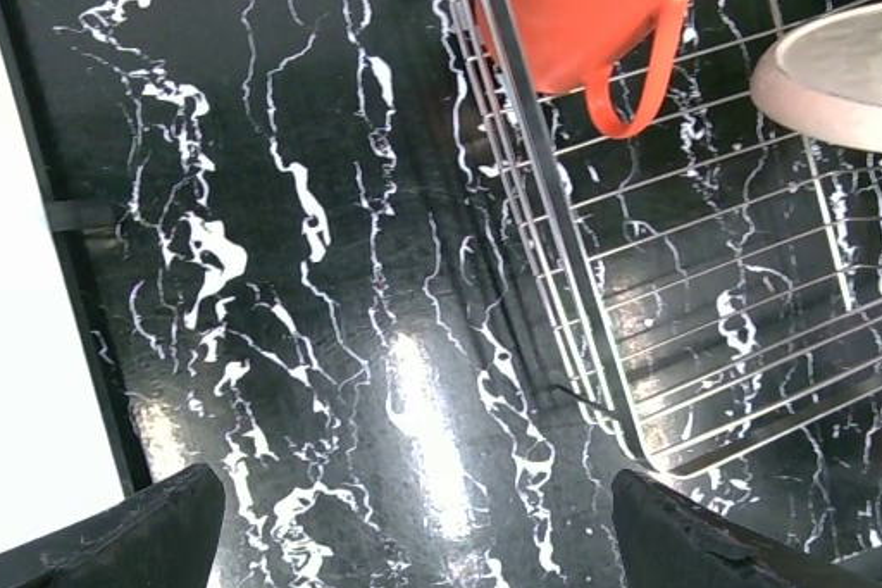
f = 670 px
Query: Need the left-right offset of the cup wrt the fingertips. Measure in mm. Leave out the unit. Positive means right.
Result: +67
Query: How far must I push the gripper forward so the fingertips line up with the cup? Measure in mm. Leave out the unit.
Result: 230
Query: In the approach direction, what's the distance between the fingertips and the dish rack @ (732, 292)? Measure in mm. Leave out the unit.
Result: 244
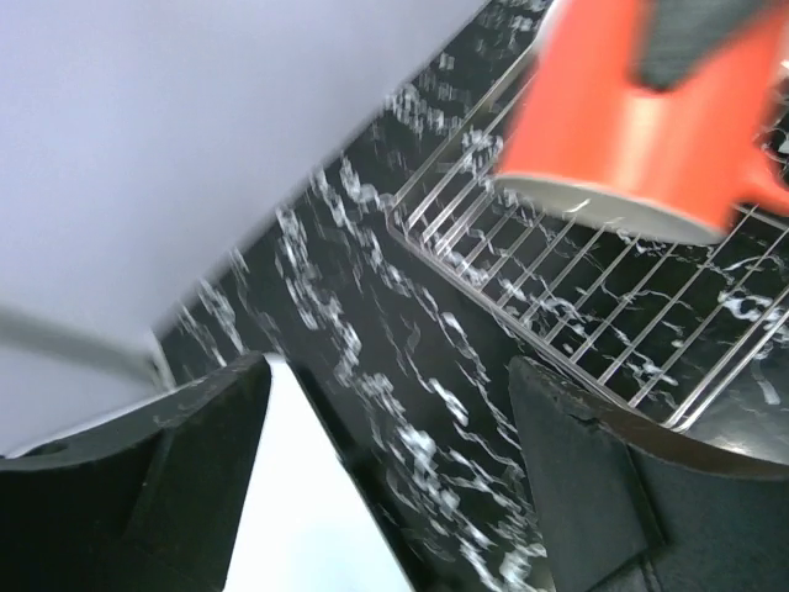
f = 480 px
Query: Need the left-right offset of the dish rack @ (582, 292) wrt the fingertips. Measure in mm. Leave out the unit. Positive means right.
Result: +180
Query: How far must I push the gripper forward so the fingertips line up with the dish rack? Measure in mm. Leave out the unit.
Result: 225
